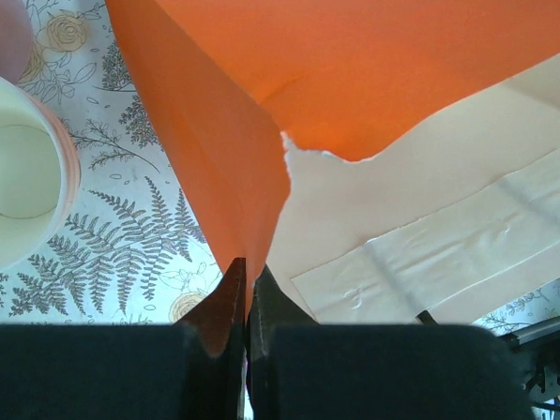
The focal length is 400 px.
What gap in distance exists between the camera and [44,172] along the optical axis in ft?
0.842

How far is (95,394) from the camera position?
0.030m

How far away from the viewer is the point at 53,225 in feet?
0.552

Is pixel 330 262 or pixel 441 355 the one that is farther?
pixel 330 262

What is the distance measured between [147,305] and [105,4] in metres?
0.235

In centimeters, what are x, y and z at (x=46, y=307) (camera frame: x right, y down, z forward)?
(-18.0, 7.6, 29.9)

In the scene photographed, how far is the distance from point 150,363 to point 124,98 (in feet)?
1.016

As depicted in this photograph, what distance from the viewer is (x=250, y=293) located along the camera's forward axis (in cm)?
10.6

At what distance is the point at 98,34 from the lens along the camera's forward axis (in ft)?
0.963

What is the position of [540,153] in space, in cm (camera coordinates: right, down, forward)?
(12.8, -2.8, 20.5)

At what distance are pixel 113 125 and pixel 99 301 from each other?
0.139m

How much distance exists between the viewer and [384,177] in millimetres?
195

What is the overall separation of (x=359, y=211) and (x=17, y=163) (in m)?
0.219

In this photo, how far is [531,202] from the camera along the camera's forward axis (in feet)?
0.632

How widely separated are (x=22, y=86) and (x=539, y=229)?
0.333 meters

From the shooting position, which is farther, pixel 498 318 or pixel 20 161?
pixel 498 318

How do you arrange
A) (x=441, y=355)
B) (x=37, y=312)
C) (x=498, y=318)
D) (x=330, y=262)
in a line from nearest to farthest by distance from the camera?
(x=441, y=355) → (x=330, y=262) → (x=37, y=312) → (x=498, y=318)

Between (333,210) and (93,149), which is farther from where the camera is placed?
(93,149)

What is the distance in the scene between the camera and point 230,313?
9.0 centimetres

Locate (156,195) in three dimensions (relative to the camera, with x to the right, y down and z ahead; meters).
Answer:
(-0.100, -0.012, 0.318)

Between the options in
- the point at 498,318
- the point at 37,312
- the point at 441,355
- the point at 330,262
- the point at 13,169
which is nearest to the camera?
the point at 441,355

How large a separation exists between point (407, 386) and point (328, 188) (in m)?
0.162

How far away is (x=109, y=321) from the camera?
31.4 centimetres
